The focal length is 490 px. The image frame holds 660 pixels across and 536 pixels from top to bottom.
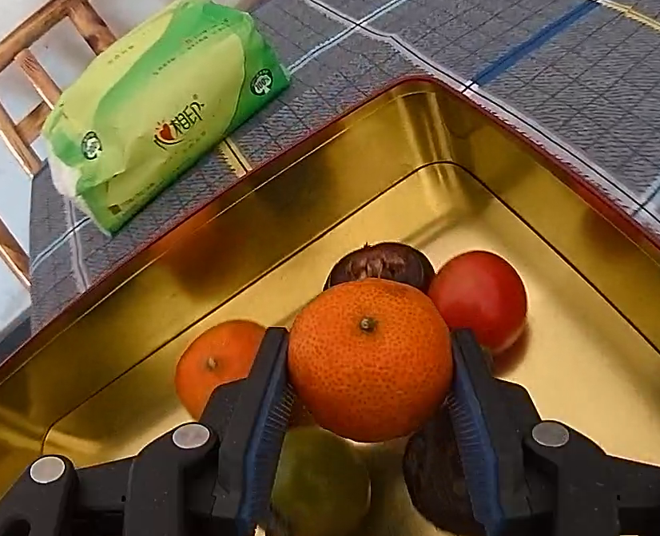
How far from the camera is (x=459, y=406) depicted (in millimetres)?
98

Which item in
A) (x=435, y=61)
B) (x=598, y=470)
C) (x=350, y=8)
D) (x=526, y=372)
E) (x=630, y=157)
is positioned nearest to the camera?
(x=598, y=470)

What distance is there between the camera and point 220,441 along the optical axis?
0.082 metres

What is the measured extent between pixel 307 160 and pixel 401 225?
1.90 inches

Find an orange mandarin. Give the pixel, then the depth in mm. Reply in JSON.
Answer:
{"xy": [369, 355], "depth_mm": 101}

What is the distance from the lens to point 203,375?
14.7 cm

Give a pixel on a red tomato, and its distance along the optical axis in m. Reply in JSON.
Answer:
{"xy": [481, 299], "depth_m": 0.134}

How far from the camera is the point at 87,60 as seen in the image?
74.2 centimetres

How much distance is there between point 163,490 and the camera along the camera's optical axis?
0.068 m

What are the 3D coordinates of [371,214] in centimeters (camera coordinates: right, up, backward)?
(1.7, 2.2, -19.8)

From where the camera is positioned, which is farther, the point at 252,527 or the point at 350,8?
the point at 350,8

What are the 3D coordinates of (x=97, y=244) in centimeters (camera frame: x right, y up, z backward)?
(-13.3, 1.1, -25.9)

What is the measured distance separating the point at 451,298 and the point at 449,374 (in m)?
0.038

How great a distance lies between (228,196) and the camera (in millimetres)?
164

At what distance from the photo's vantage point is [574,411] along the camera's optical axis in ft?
0.436

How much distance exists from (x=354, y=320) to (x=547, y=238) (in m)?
0.089

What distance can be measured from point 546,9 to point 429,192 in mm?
145

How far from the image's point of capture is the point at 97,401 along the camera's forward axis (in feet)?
0.660

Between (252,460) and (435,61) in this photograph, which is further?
(435,61)
